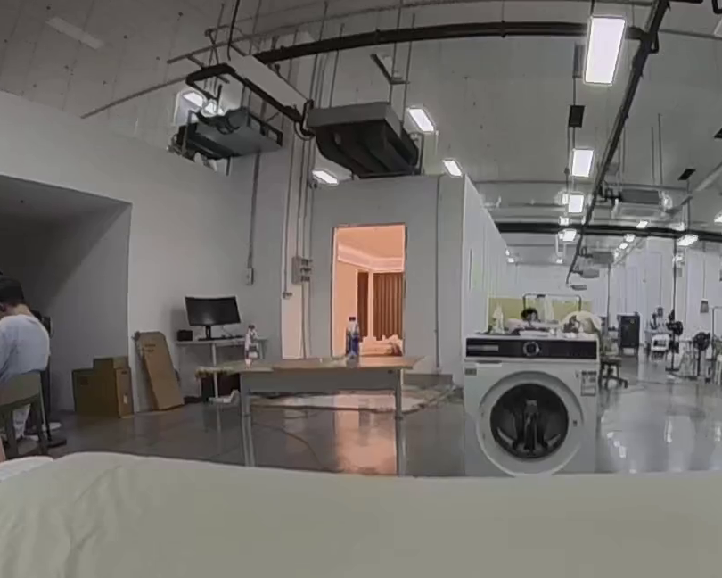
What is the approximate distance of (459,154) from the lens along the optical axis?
30.729 feet

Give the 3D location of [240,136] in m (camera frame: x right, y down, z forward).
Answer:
(-1.664, -2.005, 6.630)

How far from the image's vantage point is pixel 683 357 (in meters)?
6.455

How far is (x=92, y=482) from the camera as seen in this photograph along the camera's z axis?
39.61 inches

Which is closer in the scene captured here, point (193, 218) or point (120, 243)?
point (120, 243)

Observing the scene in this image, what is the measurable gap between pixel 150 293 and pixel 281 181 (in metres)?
2.412

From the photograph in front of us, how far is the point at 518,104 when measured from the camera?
28.688 ft

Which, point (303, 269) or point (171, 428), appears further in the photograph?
point (303, 269)

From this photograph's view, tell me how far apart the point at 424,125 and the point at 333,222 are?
318.1 centimetres

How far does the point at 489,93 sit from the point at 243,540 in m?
9.393

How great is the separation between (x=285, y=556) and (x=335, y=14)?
6940 millimetres

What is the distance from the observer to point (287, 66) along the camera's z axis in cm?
702.1

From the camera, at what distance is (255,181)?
290.43 inches

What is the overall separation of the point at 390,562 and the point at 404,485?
349mm

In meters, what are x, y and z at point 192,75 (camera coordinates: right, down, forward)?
(-2.033, -2.439, 5.511)

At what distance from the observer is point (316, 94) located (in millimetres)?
7332

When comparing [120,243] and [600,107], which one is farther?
[600,107]

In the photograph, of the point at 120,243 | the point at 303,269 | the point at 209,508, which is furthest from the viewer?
the point at 303,269

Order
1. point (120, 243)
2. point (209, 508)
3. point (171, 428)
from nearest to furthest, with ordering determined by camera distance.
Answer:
point (209, 508) → point (171, 428) → point (120, 243)

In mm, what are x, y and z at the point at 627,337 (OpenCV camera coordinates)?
(3918, 630, 6785)

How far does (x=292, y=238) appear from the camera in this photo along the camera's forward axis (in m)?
7.351

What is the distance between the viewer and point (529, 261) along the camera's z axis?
811.1 cm

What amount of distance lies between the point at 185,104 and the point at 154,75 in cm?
78.4
